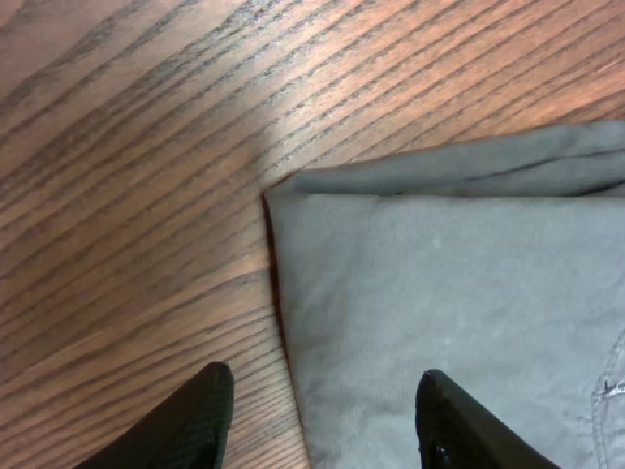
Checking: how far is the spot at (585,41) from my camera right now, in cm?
17.1 cm
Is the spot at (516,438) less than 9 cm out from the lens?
Yes
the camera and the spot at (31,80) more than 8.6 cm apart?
Yes
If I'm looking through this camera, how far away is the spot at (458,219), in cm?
15.7 cm
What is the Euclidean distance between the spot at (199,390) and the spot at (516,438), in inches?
2.1 in
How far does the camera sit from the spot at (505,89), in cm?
17.0 cm
